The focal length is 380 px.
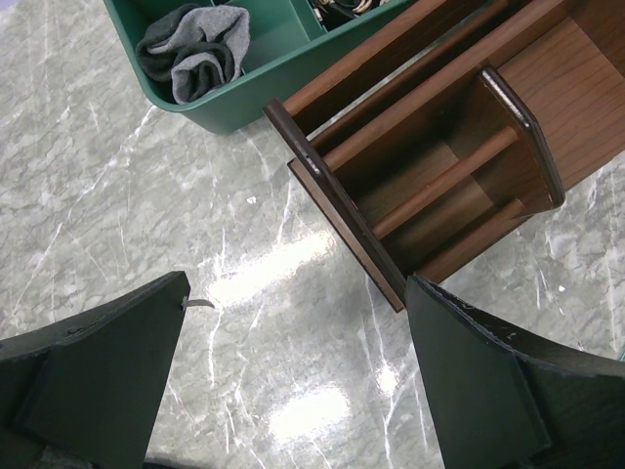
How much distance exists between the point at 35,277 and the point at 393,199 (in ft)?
1.054

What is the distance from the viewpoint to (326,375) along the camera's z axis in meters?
0.310

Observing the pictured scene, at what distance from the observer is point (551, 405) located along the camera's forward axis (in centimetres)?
5.9

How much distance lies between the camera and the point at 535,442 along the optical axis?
0.065 metres

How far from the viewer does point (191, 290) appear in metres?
0.330

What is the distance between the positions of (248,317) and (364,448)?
14.1cm

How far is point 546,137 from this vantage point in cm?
21.8

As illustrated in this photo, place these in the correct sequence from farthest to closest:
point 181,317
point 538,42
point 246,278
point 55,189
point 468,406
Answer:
1. point 55,189
2. point 246,278
3. point 538,42
4. point 181,317
5. point 468,406

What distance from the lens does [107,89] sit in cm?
34.2

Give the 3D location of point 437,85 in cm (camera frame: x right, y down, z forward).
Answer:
(6.1, -7.3, 18.2)

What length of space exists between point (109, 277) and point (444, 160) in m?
0.298

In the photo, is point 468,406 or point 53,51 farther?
point 53,51

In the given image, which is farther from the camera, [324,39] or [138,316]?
[324,39]

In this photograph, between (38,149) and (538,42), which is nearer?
(538,42)

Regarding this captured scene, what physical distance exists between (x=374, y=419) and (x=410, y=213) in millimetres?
187

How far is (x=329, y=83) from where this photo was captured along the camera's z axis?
0.186 m

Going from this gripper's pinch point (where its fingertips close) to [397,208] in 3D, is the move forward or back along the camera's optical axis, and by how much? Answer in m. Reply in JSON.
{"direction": "forward", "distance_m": 0.058}

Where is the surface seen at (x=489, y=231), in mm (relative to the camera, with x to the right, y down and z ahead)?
(116, -4, 248)

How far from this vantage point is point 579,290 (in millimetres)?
294

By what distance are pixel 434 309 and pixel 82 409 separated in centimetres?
9.4

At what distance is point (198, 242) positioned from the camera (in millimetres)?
327

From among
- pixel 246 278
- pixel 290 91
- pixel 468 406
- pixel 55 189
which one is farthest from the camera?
pixel 55 189

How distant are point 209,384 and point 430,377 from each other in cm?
24.9

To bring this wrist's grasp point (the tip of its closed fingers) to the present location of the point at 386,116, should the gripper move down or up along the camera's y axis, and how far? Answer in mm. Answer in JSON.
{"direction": "up", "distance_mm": 75}

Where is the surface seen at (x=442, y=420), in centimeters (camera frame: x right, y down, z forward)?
(3.7, 5.2, 10.7)

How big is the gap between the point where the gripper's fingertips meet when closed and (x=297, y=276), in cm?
16.8

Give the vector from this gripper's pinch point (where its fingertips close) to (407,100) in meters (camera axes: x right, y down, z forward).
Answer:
(0.052, -0.083, 0.033)
